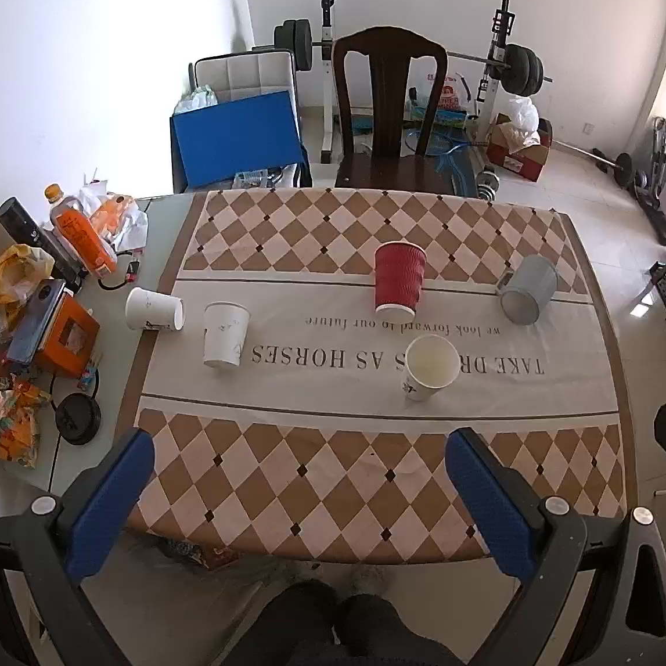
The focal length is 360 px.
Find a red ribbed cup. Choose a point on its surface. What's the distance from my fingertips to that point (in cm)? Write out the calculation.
Where the fingertips would meet: pixel (296, 418), depth: about 13.1 cm
Red ribbed cup: pixel (400, 287), depth: about 51.8 cm
Ahead = object depth - fingertip depth = 51.8 - 13.1 = 38.7 cm
Right of the fingertips: about 15.4 cm
Down from the fingertips: about -9.3 cm
Distance = sqrt(ahead^2 + right^2 + down^2) = sqrt(38.7^2 + 15.4^2 + (-9.3)^2) = 42.7 cm
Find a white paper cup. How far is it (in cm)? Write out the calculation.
Location: (226, 334)
Edge pixels: (222, 366), (227, 302)
Size in the image = sqrt((227 - 222)^2 + (366 - 302)^2) = 64 px
True size: about 9.7 cm
Distance from the camera = focal length * true size / size in the image = 360 * 9.7 / 64 = 54.6 cm
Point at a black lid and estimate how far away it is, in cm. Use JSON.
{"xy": [79, 420], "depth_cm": 49.6}
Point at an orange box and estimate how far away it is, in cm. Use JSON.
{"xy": [63, 336], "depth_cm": 50.6}
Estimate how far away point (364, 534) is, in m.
0.41
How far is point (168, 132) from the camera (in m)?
1.07
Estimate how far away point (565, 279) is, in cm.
57.7
